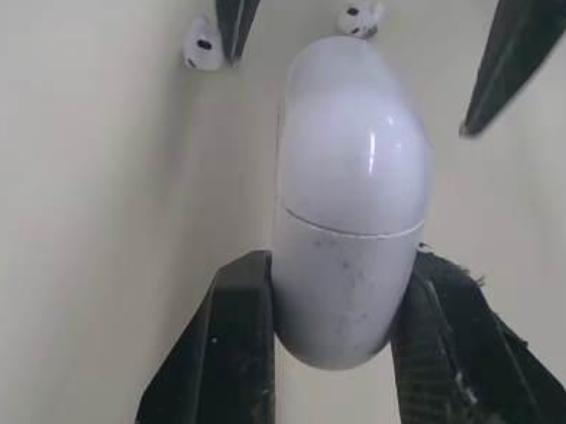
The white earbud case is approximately 1.9 centimetres in width.
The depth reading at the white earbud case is 6.9 centimetres.
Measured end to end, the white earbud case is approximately 4.8 centimetres.
